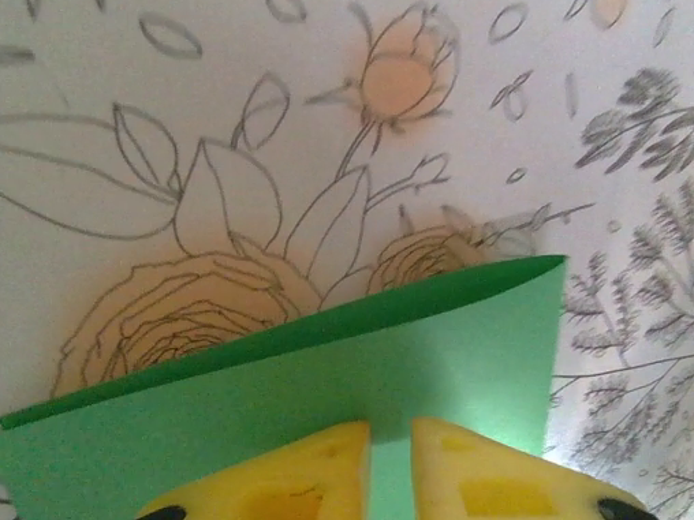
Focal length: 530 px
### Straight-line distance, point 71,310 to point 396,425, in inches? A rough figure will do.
Roughly 2in

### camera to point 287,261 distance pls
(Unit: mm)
Roughly 84mm

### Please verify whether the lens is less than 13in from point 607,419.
Yes

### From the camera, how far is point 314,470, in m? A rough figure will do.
Roughly 0.07m

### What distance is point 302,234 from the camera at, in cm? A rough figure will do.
Roughly 8cm

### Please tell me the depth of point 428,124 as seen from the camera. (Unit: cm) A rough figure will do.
Roughly 9cm

